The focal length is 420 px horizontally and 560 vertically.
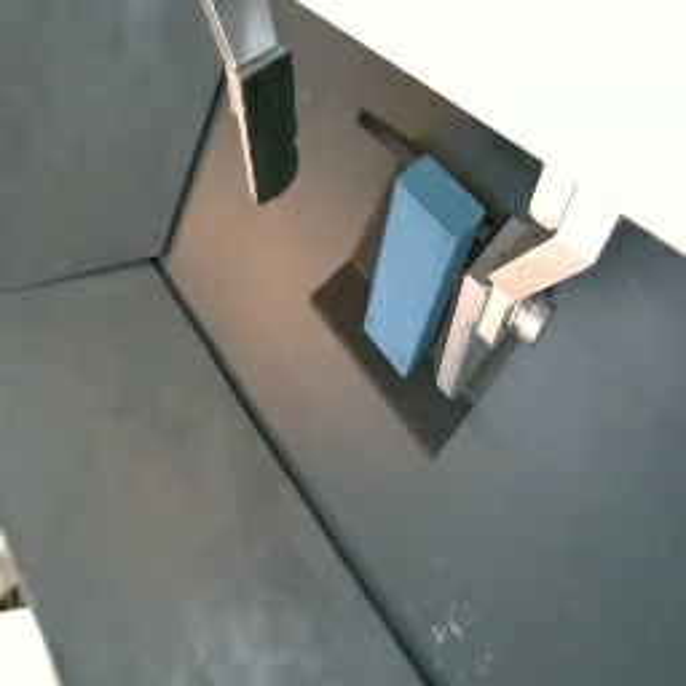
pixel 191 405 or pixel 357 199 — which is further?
pixel 191 405

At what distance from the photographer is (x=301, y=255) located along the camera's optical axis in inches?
13.63

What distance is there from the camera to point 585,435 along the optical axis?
0.250 meters

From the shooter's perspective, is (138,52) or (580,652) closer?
(580,652)

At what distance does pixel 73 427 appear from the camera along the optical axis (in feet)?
1.243

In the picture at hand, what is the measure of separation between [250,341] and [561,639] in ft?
0.956

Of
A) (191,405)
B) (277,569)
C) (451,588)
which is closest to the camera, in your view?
(451,588)

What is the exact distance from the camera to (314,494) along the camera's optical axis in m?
0.363

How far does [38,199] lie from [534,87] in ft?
1.509

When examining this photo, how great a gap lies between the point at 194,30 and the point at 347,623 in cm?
38.5

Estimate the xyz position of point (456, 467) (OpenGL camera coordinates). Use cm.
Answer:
(8.6, -6.6, -29.4)

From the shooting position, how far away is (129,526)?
0.349m

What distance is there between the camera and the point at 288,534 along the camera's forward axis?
0.347m

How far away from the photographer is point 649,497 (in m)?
0.236

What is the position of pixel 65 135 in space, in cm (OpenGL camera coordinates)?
(-24.2, 14.0, -37.2)

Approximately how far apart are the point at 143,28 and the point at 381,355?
0.285 m

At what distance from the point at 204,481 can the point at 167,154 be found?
22.9 cm

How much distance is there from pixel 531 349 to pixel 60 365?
413mm

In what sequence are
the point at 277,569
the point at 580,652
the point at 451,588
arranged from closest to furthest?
the point at 580,652 → the point at 451,588 → the point at 277,569

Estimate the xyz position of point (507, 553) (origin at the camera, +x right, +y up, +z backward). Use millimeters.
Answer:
(117, -107, -281)

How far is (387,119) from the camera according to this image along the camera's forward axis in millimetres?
297

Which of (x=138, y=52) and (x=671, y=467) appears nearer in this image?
(x=671, y=467)

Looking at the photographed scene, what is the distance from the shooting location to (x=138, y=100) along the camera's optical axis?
1.204ft
